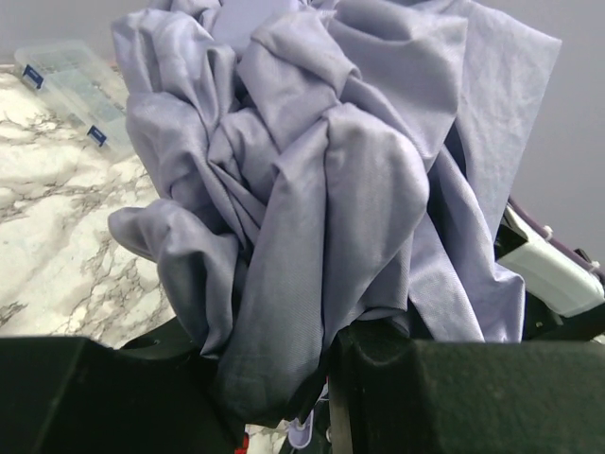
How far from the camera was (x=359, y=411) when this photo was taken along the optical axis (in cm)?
6.0

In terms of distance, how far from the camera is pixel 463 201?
0.083 m

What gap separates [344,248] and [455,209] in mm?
30

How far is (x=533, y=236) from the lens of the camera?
0.359 meters

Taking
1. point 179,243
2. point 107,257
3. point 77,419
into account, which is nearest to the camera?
point 77,419

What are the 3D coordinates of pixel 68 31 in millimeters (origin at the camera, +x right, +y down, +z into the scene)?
(-395, -334, 612)

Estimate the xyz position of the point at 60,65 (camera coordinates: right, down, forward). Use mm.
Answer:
(-392, -265, 586)

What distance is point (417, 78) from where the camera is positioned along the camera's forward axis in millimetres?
76

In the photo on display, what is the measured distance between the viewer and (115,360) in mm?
42

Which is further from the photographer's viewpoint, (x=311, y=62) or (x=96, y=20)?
(x=96, y=20)

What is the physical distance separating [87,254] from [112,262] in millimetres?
33

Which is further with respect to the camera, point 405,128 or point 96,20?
point 96,20

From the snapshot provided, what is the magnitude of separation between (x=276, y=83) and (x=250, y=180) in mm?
20

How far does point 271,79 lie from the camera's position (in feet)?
0.246

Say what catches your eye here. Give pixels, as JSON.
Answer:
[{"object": "clear plastic box", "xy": [71, 90]}]

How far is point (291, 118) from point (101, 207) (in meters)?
0.563

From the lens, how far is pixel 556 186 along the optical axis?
0.701 meters

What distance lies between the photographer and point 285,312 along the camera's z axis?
0.241 ft
